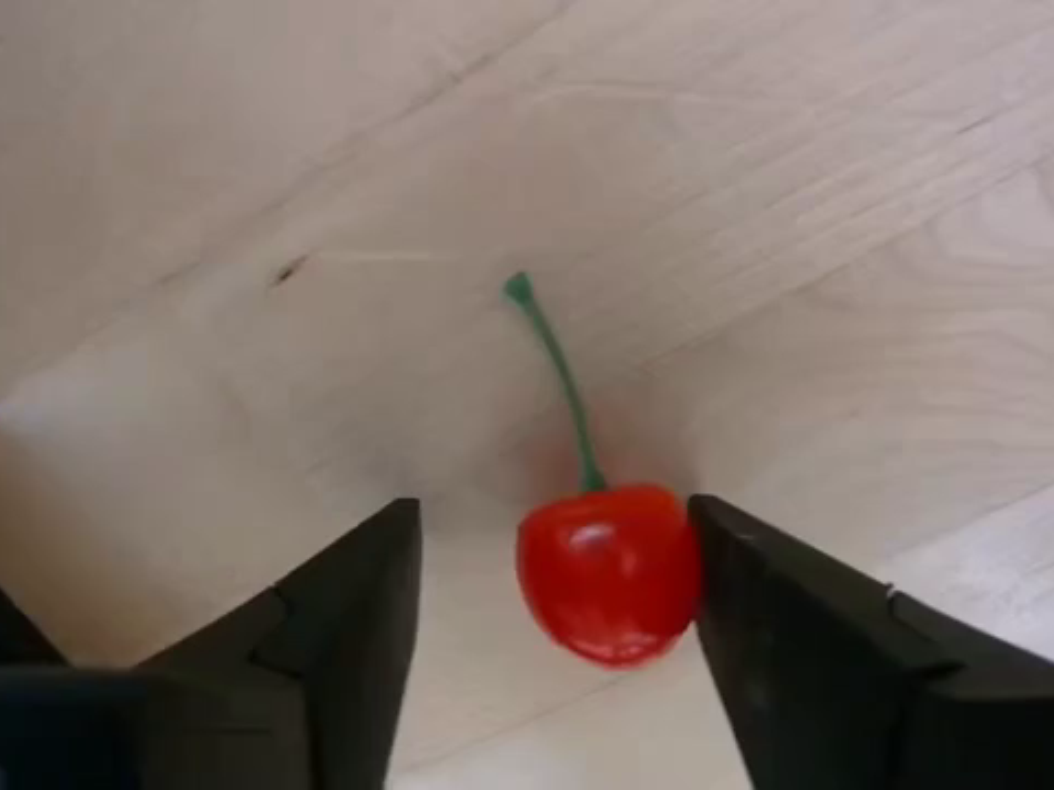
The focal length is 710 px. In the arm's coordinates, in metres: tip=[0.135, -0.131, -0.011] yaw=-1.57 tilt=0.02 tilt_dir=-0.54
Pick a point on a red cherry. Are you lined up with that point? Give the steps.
Red cherry: pixel (609, 573)
Spot straight below the gripper: (535, 526)
Offset right in the image ≈ 0.009 m
Offset up in the image ≈ 0.001 m
Image right, in the arm's axes = (cos(yaw), sin(yaw)) = (cos(-1.57), sin(-1.57)) = (0.001, -1.000)
Image up, in the arm's axes = (-sin(yaw), cos(yaw)) = (1.000, 0.001)
Move = offset right · image right + offset up · image up = 0.009 · (0.001, -1.000) + 0.001 · (1.000, 0.001) = (0.001, -0.009) m
Target = tip + move = (0.135, -0.131) + (0.001, -0.009) = (0.136, -0.140) m
Length of the move = √(0.001² + (-0.009)²) = 0.009 m
Lined up (within 0.02 m)? 0.009 < 0.02, so yes
